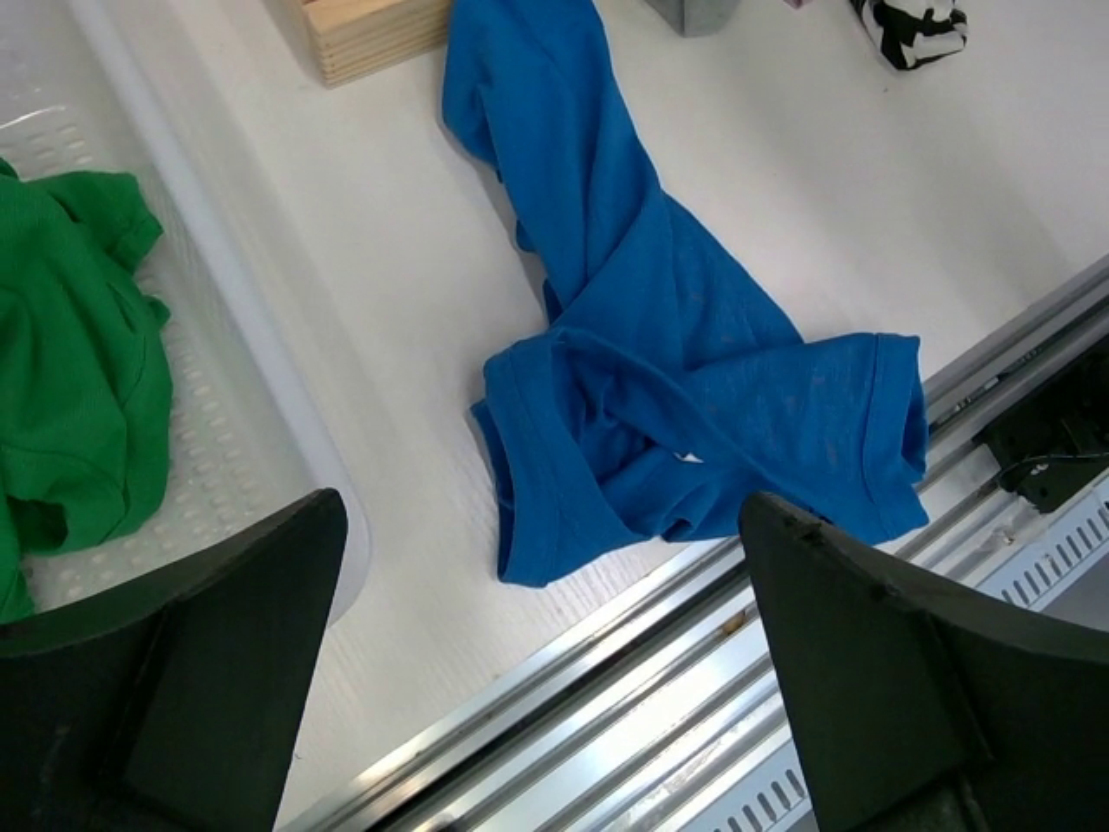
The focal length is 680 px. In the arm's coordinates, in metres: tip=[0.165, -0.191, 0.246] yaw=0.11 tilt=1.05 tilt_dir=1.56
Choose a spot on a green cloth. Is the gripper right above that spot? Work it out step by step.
Green cloth: pixel (87, 389)
Spot straight below the gripper: (466, 527)
Error right in the picture ≈ -0.178 m
Error up in the picture ≈ 0.059 m
Picture right, in the arm's axes = (cos(yaw), sin(yaw)) = (cos(0.11), sin(0.11)) = (0.994, 0.110)
Picture up, in the arm's axes = (-sin(yaw), cos(yaw)) = (-0.110, 0.994)
Move = error right × picture right + error up × picture up = -0.178 × (0.994, 0.110) + 0.059 × (-0.110, 0.994) = (-0.183, 0.039) m
Target = tip + move = (0.165, -0.191) + (-0.183, 0.039) = (-0.018, -0.152) m
Distance to move = √((-0.183)² + 0.039²) = 0.187 m
Lined up (within 0.02 m)? 0.187 ≥ 0.02, so no
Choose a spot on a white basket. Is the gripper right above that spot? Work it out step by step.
White basket: pixel (252, 446)
Spot straight below the gripper: (466, 527)
Error right in the picture ≈ -0.115 m
Error up in the picture ≈ 0.042 m
Picture right, in the arm's axes = (cos(yaw), sin(yaw)) = (cos(0.11), sin(0.11)) = (0.994, 0.110)
Picture up, in the arm's axes = (-sin(yaw), cos(yaw)) = (-0.110, 0.994)
Move = error right × picture right + error up × picture up = -0.115 × (0.994, 0.110) + 0.042 × (-0.110, 0.994) = (-0.119, 0.029) m
Target = tip + move = (0.165, -0.191) + (-0.119, 0.029) = (0.046, -0.162) m
Distance to move = √((-0.119)² + 0.029²) = 0.122 m
Lined up (within 0.02 m)? 0.122 ≥ 0.02, so no
